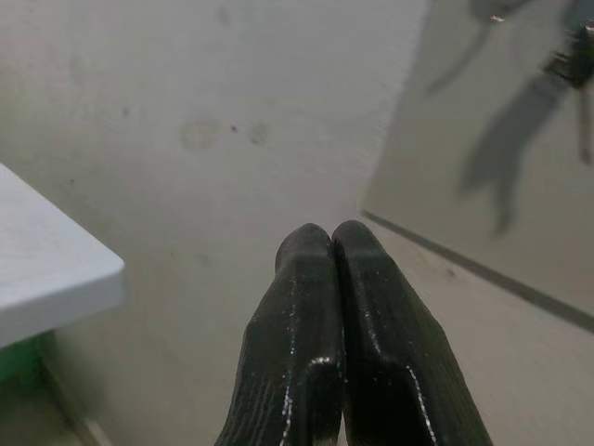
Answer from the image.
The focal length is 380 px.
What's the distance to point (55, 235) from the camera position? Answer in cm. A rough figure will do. around 40 cm
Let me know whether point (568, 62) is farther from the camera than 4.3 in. yes
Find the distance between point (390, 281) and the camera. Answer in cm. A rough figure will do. around 7 cm
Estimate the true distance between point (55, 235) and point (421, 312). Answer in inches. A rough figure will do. around 17 in
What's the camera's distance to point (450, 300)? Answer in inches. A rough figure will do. around 11 in
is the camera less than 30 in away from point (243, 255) yes
